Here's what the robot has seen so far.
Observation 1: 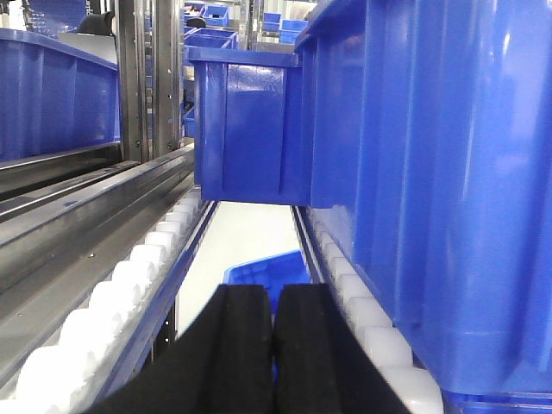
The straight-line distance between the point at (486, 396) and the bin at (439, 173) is 9.6 centimeters.
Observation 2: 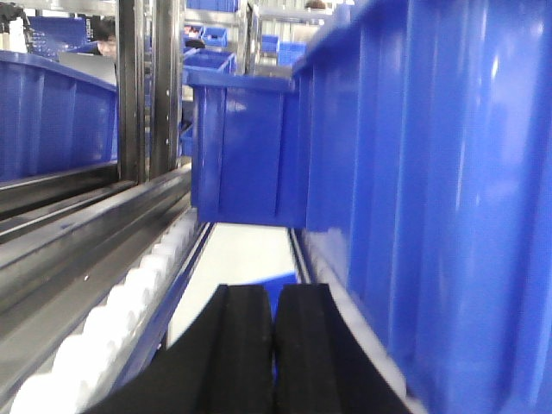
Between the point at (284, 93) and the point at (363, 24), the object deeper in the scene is the point at (284, 93).
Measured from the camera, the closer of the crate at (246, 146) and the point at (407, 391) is the point at (407, 391).
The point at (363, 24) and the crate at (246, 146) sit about 28.6 centimeters from each other.
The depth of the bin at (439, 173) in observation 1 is 17.5 centimeters.
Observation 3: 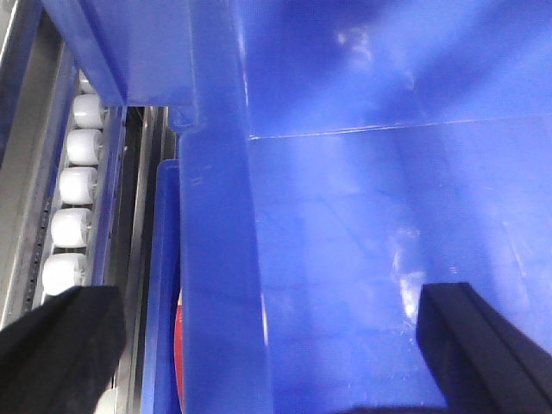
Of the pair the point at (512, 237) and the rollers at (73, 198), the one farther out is the rollers at (73, 198).
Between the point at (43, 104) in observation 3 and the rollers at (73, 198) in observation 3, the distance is 8.7 centimeters.
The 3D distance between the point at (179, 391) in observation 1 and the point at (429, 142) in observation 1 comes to 15.0 centimeters.
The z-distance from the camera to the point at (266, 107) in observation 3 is 29.2 centimeters.
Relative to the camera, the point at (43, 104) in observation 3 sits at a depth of 37.5 centimeters.
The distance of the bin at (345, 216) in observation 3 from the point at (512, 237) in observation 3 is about 11.8 centimeters.
